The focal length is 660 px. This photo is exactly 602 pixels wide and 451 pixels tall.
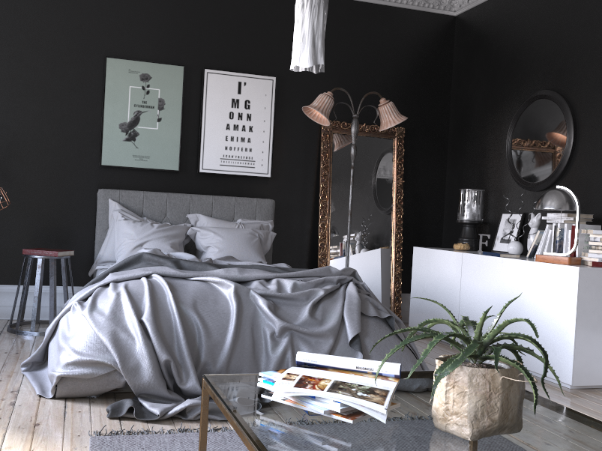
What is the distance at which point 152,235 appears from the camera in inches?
235

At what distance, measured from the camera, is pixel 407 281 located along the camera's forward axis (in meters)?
7.61

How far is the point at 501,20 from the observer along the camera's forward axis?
6867 millimetres

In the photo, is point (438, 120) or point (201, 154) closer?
point (201, 154)

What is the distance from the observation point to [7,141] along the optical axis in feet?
20.3

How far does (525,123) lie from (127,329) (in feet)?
14.2

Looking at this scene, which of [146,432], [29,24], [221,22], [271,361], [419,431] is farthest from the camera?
[221,22]

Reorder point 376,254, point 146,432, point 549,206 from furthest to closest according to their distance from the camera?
point 376,254 → point 549,206 → point 146,432

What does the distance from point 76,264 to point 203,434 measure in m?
4.58

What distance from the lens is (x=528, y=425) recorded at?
1.93 m

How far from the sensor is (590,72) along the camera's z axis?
5665 mm

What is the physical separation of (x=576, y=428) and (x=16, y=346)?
437 centimetres

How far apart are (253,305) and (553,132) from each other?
337cm

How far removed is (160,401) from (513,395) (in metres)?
2.47

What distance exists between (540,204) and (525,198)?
1299 mm

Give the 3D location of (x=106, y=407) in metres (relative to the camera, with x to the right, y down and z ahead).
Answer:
(-1.04, 0.98, 3.51)

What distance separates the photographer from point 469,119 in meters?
7.33

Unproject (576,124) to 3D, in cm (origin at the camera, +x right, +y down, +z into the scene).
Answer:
(235, -86, 578)

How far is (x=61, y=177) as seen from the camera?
6364 millimetres

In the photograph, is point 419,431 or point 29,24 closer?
point 419,431

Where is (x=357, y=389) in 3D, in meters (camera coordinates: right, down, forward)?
(0.16, 0.45, 1.84)

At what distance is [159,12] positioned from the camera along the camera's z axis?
21.7 ft
